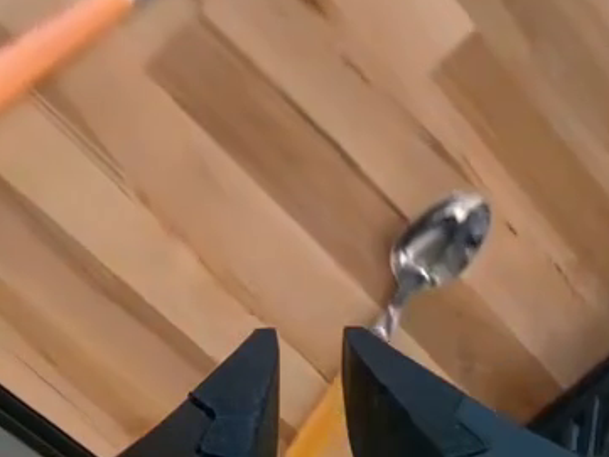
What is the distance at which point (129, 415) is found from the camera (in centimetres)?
30.8

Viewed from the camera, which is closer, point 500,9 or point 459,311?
point 500,9

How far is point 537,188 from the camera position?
308 mm

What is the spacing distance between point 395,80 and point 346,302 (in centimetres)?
12.1

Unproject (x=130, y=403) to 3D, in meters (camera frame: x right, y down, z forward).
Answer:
(-0.101, 0.102, 0.306)

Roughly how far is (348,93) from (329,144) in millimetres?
27

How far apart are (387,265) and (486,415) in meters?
0.238

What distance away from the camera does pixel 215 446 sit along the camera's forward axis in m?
0.059

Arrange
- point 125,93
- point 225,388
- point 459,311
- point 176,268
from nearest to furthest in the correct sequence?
point 225,388 → point 125,93 → point 176,268 → point 459,311

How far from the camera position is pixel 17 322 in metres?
0.286

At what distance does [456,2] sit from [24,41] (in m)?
0.207

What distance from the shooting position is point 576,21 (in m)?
0.289

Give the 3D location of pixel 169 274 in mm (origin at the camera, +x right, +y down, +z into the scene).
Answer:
(-74, 25, 291)

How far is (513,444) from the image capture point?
64 mm

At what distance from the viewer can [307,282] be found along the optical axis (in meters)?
0.304

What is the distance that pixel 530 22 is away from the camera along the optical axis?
0.286m

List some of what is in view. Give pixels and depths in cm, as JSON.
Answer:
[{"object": "spoon", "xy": [439, 247], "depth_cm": 30.1}, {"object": "tan handle", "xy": [314, 432], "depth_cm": 32.4}]

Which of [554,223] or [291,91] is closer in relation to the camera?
[291,91]
